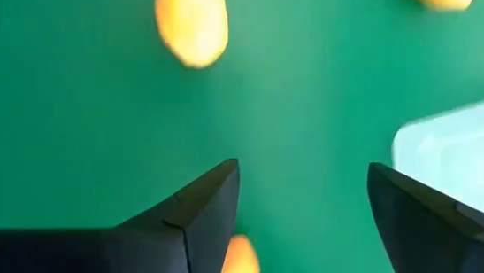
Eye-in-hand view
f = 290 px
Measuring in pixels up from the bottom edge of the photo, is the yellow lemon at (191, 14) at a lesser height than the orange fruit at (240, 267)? No
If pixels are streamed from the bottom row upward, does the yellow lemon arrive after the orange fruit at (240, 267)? Yes
